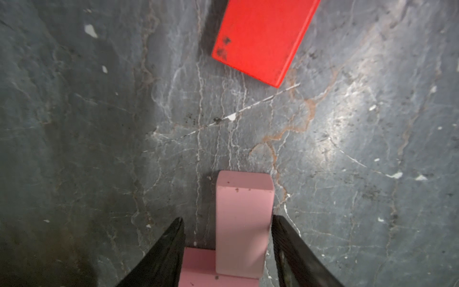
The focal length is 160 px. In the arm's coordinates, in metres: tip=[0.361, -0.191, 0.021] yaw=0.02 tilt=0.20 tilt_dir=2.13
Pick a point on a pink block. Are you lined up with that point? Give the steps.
Pink block: pixel (244, 199)
Spot straight below the gripper: (229, 228)
Offset right in the image ≈ 0.009 m
Offset up in the image ≈ 0.025 m
Image right, in the arm's axes = (cos(yaw), sin(yaw)) = (cos(0.02), sin(0.02)) = (1.000, 0.020)
Image up, in the arm's axes = (-sin(yaw), cos(yaw)) = (-0.020, 1.000)
Move = offset right * image right + offset up * image up = 0.009 * (1.000, 0.020) + 0.025 * (-0.020, 1.000) = (0.008, 0.025) m
Goal = tip + move = (0.361, -0.191) + (0.008, 0.025) = (0.369, -0.166) m
Distance to move = sqrt(0.008^2 + 0.025^2) = 0.026 m
Lined up (within 0.02 m)? 0.026 >= 0.02, so no
